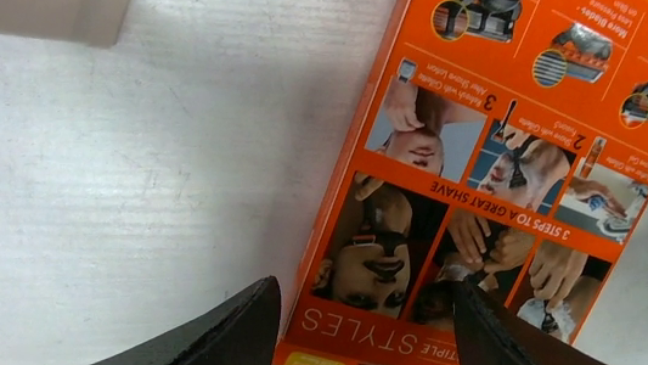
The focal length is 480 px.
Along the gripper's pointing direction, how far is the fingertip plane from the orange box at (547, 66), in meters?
0.039
